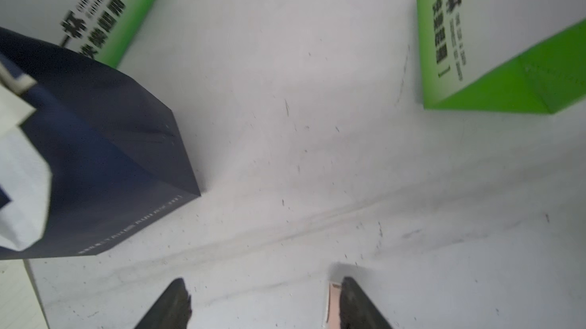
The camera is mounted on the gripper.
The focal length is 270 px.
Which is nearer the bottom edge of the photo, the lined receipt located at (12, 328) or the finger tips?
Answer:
The lined receipt located at (12, 328).
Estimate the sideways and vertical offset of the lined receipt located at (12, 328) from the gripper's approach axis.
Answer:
0.254 m to the left and 0.191 m down.
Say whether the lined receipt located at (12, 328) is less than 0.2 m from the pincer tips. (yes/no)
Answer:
No.
